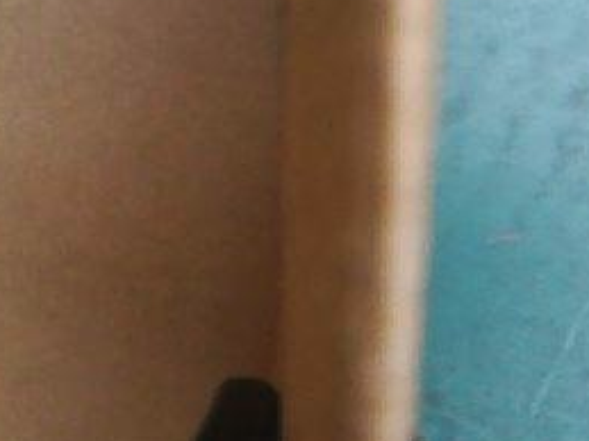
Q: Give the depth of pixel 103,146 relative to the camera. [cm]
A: approx. 15cm
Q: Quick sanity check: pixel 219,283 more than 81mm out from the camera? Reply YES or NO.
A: YES
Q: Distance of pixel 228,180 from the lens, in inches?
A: approx. 6in
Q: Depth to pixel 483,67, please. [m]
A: approx. 0.15m
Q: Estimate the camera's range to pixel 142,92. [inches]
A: approx. 6in
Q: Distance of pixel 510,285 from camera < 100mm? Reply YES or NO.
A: NO
